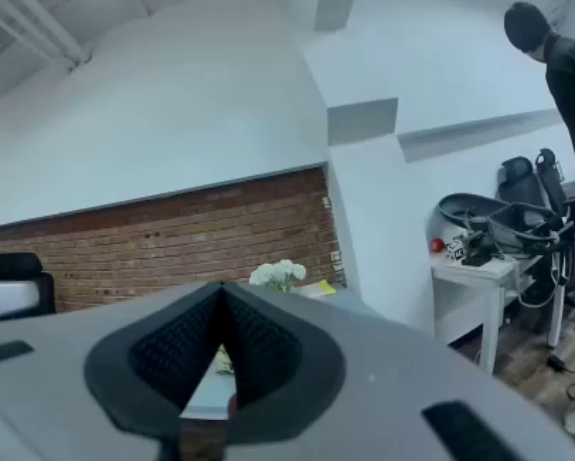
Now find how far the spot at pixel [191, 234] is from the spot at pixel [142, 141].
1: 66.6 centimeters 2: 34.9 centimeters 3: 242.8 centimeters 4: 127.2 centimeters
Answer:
1
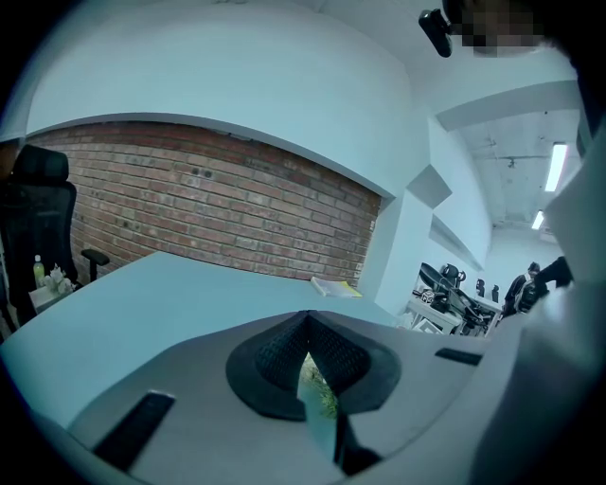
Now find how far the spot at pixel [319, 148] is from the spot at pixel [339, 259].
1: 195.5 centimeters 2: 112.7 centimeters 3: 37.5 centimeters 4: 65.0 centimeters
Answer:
4
